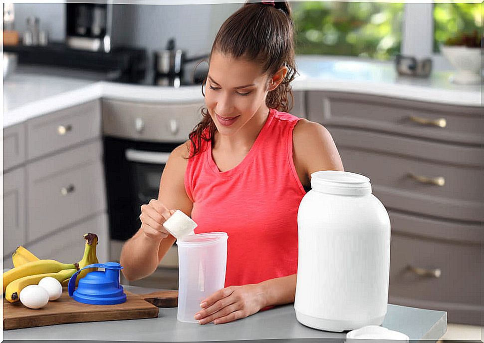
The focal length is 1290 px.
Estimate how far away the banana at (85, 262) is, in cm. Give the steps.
Edges: (91, 232), (76, 286)
Actual size ~ 10.9 cm
Apparent size = sqrt((91 - 76)**2 + (286 - 232)**2) = 56 px
Depth = focal length * actual size / apparent size = 1290 * 10.9 / 56 = 251.1 cm
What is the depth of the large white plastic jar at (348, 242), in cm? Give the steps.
Edges: (345, 171), (339, 332)
Actual size ~ 29.3 cm
Apparent size = sqrt((345 - 339)**2 + (332 - 171)**2) = 161 px
Depth = focal length * actual size / apparent size = 1290 * 29.3 / 161 = 234.8 cm
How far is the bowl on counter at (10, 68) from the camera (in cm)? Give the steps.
Edges: (4, 52), (4, 80)
Actual size ~ 10.6 cm
Apparent size = 80 - 52 = 28 px
Depth = focal length * actual size / apparent size = 1290 * 10.6 / 28 = 488.4 cm
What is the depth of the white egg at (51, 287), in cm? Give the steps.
Edges: (44, 277), (59, 298)
Actual size ~ 4.9 cm
Apparent size = sqrt((59 - 44)**2 + (298 - 277)**2) = 26 px
Depth = focal length * actual size / apparent size = 1290 * 4.9 / 26 = 243.1 cm
